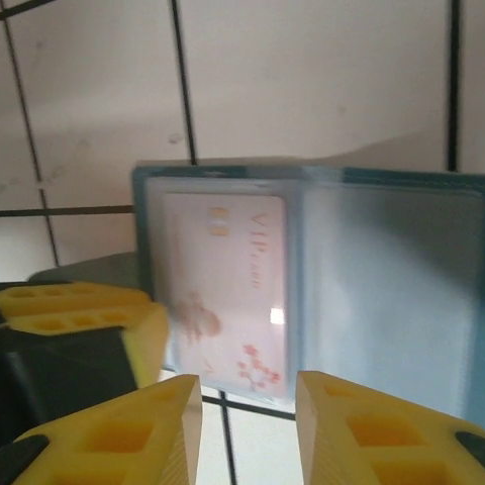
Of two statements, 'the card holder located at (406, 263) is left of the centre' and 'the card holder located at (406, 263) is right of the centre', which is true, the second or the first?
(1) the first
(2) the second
(2) the second
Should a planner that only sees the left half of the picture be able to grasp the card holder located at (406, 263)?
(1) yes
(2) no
(2) no
